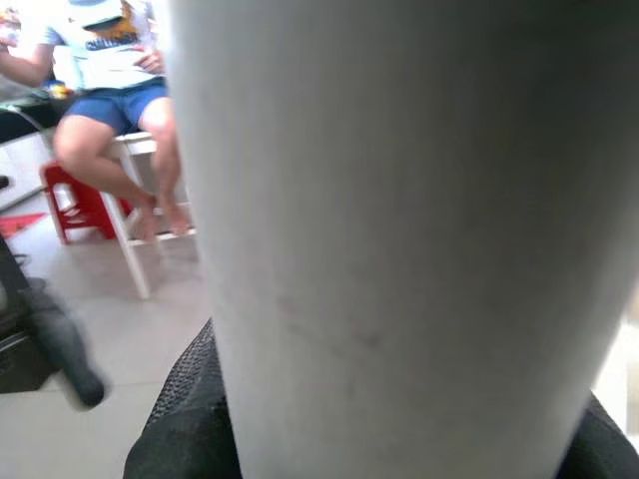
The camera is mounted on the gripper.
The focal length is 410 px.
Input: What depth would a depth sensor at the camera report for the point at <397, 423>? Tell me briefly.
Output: It's about 6.2 cm away.
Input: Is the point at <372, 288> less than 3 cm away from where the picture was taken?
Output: no
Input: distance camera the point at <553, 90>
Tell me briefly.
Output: Looks like 4.2 cm.
